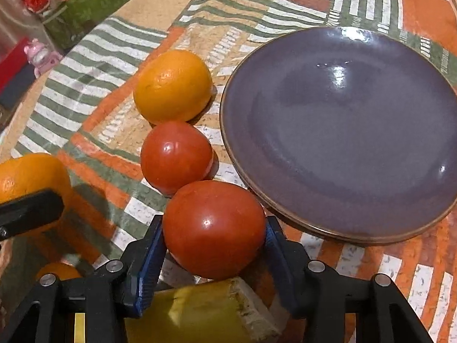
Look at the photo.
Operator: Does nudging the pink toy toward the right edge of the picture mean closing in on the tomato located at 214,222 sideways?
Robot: yes
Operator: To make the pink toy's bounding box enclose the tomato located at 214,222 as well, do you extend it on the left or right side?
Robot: right
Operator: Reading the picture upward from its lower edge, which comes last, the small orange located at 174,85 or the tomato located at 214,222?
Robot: the small orange
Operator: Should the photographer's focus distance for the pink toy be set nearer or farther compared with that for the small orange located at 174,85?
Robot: farther
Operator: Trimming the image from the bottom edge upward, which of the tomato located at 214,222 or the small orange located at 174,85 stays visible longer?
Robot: the small orange
